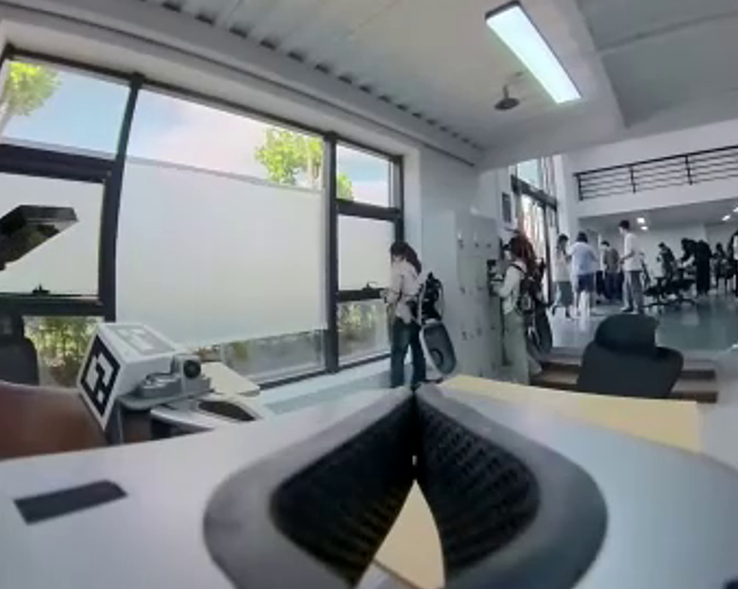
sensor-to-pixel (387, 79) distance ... 2.39 meters.
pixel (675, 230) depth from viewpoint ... 4.13 meters.
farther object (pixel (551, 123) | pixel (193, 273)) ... Pixel (551, 123).
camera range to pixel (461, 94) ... 2.58 meters.
